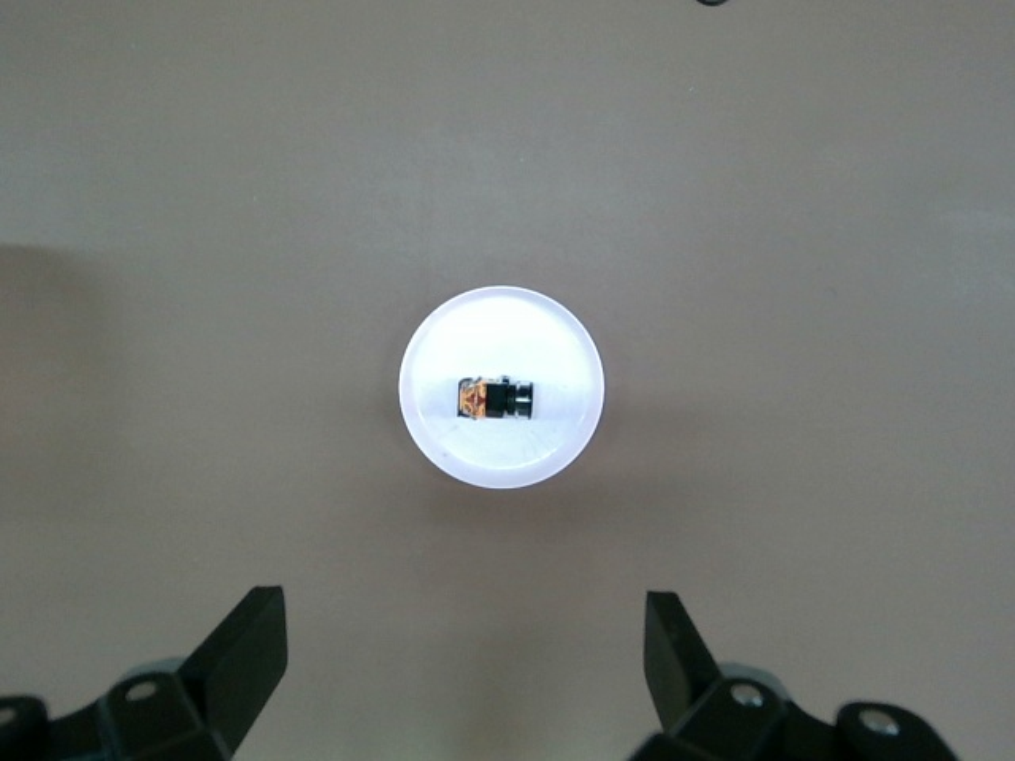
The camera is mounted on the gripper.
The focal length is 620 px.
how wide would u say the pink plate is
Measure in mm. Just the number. 185
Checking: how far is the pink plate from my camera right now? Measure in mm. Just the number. 575
